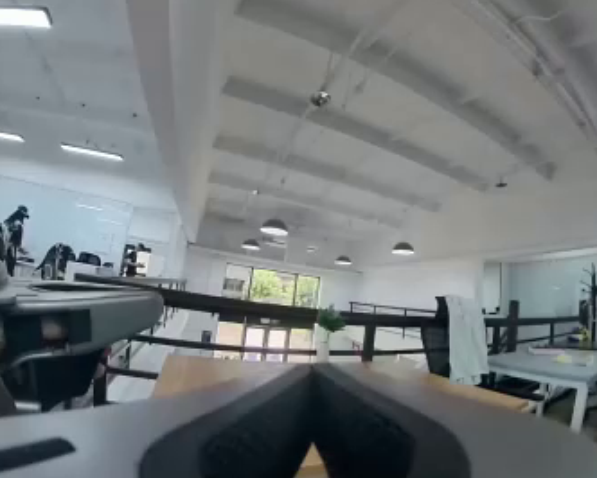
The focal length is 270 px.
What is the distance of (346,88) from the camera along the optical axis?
323.4 cm

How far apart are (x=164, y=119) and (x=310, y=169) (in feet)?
12.586

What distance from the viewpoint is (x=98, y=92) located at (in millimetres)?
3660

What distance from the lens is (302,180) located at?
6.050 m

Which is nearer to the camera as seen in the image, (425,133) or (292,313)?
(292,313)

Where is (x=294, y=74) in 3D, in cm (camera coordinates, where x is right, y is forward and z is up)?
(-7.2, 313.7, 210.4)

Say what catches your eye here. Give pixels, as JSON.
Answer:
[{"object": "white table", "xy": [558, 363]}]

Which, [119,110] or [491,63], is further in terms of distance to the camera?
[119,110]

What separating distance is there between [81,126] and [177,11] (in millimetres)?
5584

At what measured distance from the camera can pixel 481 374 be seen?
131.8 cm

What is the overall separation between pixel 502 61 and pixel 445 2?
1.021m

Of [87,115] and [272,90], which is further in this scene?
[87,115]

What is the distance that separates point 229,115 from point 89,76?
239.6 centimetres

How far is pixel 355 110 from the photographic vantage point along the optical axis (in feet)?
12.085

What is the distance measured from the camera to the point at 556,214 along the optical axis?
3850 mm

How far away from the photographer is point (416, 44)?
2298 millimetres

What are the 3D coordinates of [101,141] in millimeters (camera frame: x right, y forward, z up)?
(-4183, 4855, 2046)

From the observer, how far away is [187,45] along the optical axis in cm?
139.2
